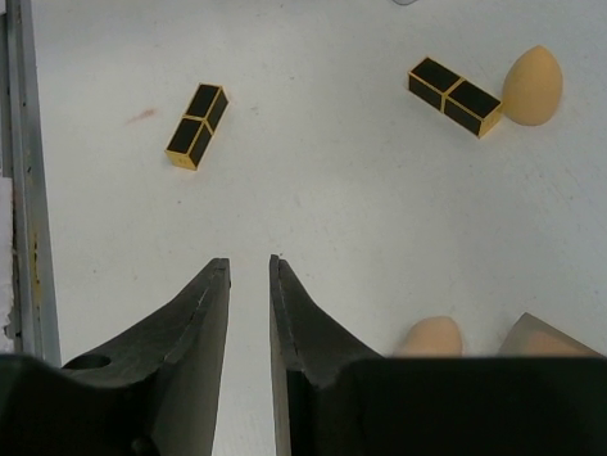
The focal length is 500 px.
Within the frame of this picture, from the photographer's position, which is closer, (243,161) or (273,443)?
(273,443)

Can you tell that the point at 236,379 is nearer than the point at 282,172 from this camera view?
Yes

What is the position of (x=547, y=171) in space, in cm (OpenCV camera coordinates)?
(17.5, -4.1, 37.2)

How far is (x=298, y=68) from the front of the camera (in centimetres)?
45.1

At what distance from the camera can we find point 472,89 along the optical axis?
1.265 ft

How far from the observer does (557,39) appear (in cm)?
42.0

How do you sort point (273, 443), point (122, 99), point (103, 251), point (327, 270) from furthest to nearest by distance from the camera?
point (122, 99) > point (103, 251) > point (327, 270) > point (273, 443)

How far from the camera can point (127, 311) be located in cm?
37.7

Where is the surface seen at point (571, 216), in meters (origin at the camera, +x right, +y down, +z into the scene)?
(0.183, -0.008, 0.355)

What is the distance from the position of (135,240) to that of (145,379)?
36.2 cm

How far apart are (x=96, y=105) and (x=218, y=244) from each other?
20.8 centimetres

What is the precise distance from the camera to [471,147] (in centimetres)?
39.0

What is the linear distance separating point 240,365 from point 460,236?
178 millimetres

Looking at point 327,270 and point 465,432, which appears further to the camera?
point 327,270

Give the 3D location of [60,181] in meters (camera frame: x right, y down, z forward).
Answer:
(-0.221, -0.042, 0.442)

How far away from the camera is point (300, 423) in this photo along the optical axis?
0.049m

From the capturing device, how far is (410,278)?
13.95 inches

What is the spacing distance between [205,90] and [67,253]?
182 mm

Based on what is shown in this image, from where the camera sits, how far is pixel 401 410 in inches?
1.30

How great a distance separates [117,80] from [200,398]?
1.530 feet

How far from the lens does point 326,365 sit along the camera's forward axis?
0.075m

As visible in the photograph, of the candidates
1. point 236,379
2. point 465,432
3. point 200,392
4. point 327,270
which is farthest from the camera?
point 327,270

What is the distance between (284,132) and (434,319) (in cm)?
19.8
